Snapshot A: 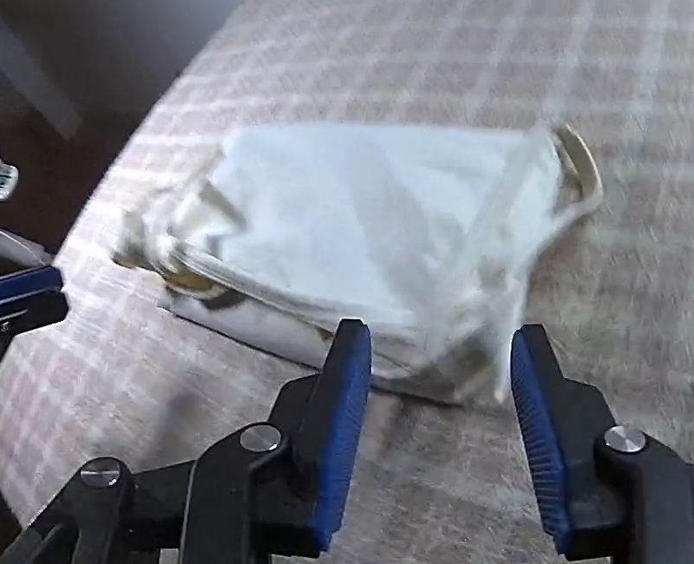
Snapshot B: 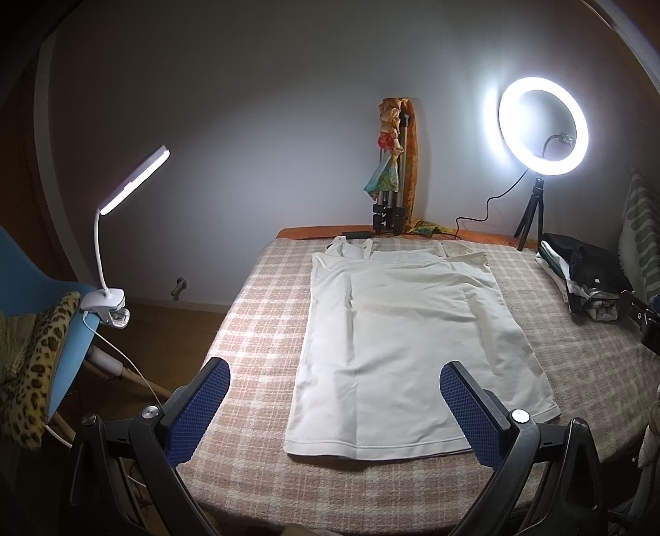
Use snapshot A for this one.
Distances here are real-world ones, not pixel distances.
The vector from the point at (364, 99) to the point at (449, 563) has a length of 0.282 m.
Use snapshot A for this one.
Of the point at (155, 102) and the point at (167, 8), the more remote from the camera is the point at (155, 102).
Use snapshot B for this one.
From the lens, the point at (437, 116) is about 0.473 m away.
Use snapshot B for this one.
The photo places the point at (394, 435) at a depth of 0.237 m.
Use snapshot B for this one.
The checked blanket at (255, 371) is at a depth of 0.325 m.
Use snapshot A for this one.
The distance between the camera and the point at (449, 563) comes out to 0.190 m.
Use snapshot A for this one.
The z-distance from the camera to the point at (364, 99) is 0.343 m.
